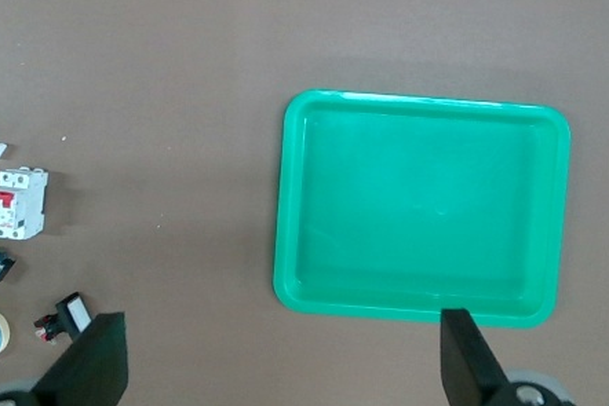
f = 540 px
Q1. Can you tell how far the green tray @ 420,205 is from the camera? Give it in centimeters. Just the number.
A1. 65

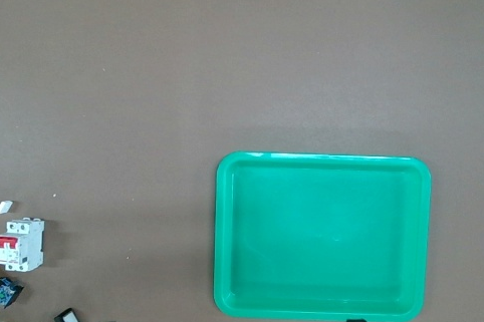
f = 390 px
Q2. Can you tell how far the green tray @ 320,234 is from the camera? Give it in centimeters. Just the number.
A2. 63

